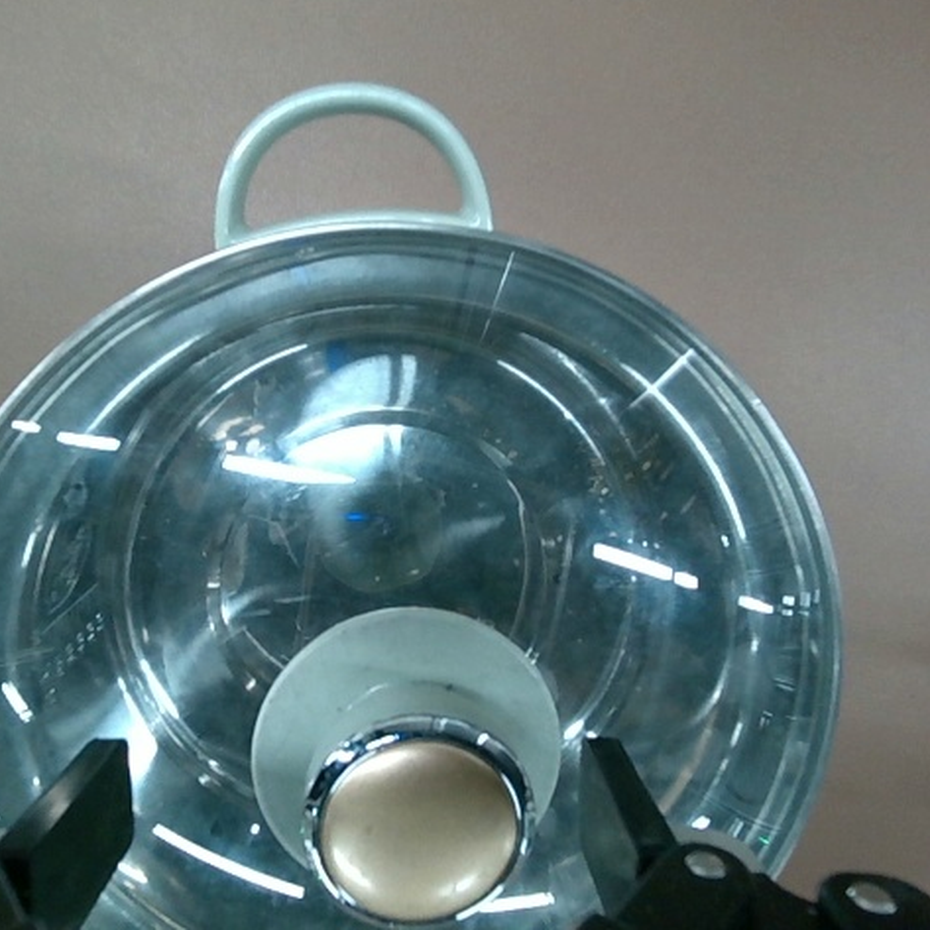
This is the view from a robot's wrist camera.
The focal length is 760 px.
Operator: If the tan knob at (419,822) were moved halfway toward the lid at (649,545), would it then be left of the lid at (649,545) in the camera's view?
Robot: Yes
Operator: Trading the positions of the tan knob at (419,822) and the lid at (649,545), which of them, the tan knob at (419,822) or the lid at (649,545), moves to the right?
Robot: The tan knob
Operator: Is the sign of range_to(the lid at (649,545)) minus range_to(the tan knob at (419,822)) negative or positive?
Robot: Positive
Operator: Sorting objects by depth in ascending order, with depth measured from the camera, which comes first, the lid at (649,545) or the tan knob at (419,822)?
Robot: The tan knob
